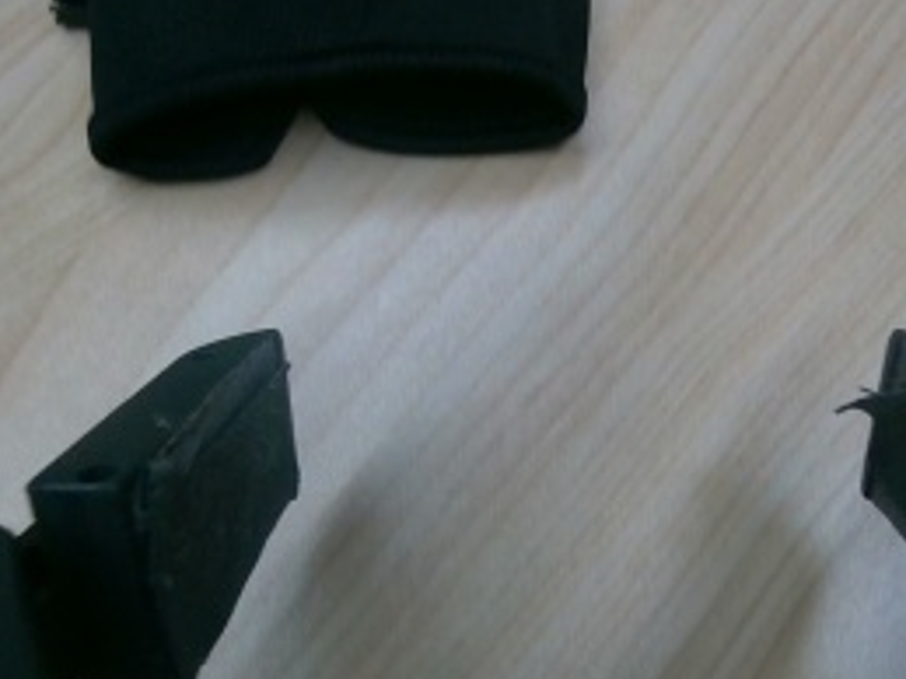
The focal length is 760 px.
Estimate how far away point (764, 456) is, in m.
0.116
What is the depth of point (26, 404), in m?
0.116
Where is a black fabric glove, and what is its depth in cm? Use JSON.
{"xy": [432, 57], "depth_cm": 11.9}
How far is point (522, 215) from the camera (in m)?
0.131
